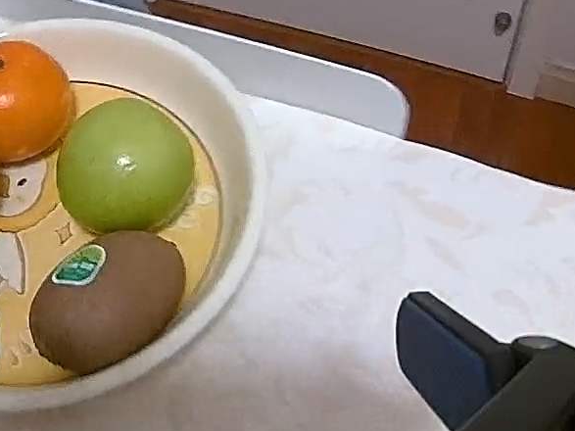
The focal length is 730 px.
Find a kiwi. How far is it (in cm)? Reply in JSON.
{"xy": [108, 301], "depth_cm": 24.5}
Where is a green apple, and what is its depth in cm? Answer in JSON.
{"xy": [123, 166], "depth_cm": 27.7}
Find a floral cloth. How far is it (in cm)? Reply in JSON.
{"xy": [378, 214], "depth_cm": 30.8}
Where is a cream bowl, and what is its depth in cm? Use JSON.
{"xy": [240, 155], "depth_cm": 30.3}
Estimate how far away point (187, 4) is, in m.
1.587
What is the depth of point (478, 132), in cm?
129.8
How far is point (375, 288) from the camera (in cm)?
28.6
